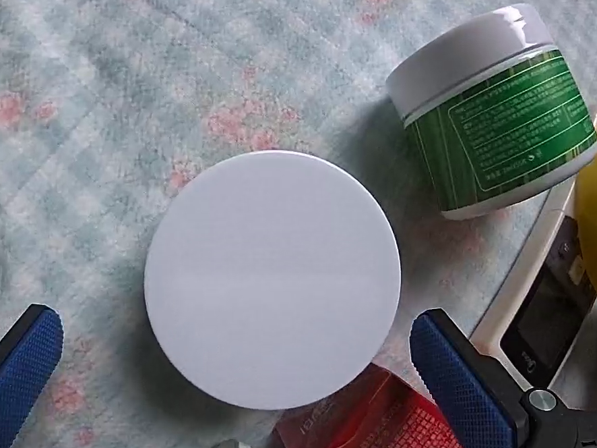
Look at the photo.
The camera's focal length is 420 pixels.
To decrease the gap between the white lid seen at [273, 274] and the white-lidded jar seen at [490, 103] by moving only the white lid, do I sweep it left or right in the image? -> right
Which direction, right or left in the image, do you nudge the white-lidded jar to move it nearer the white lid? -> left
